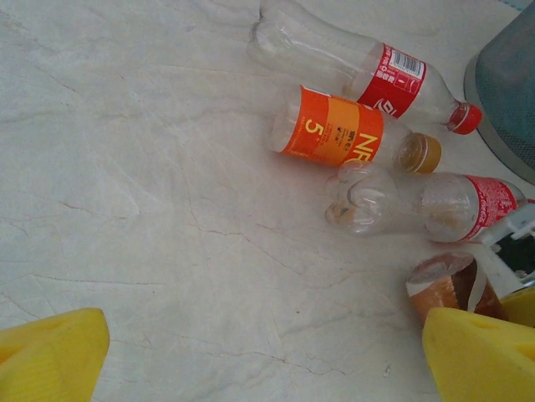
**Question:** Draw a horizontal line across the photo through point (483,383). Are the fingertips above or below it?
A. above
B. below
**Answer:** A

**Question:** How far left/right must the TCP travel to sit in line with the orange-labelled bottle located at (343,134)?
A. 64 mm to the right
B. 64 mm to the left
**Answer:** A

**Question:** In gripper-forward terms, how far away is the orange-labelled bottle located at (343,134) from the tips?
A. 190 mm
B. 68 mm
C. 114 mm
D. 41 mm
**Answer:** A

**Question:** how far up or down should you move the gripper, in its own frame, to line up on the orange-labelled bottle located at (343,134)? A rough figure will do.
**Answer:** 6 mm up

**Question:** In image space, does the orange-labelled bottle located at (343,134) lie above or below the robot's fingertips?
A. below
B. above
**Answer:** B

